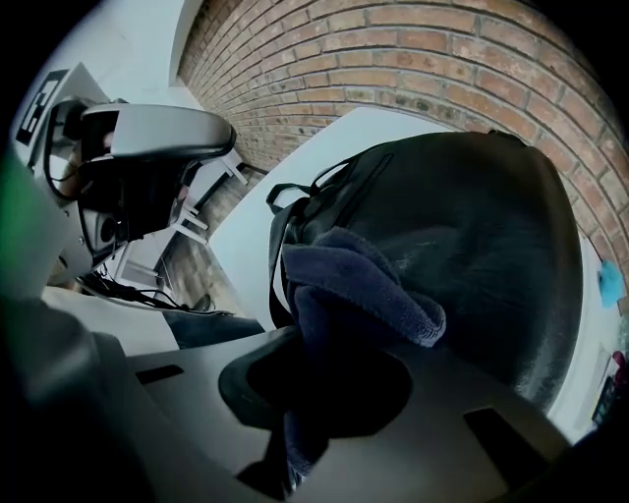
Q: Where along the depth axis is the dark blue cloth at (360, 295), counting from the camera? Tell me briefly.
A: Roughly 94 millimetres.
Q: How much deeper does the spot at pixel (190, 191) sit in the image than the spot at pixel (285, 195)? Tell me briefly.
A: 1301 millimetres more distance.
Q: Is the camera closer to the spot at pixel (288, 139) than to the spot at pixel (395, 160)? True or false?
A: False.
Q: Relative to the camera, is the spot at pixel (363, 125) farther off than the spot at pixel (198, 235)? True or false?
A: False.
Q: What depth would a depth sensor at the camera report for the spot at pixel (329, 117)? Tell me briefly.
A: Depth: 474 millimetres.
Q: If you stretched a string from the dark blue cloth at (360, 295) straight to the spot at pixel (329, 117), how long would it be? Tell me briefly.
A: Just about 688 millimetres.
